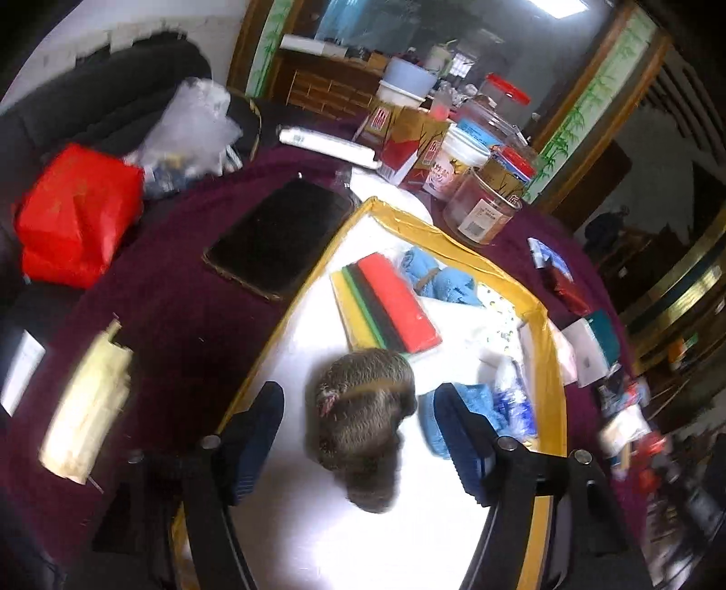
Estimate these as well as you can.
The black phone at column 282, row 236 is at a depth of 22.0 cm.
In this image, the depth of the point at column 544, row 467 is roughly 6.2 cm.
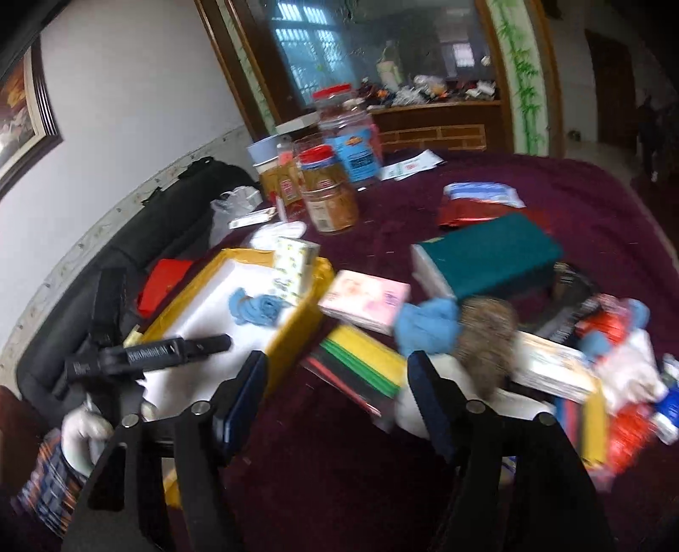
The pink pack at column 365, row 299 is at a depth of 25.7 cm.
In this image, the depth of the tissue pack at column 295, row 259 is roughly 29.8 cm.
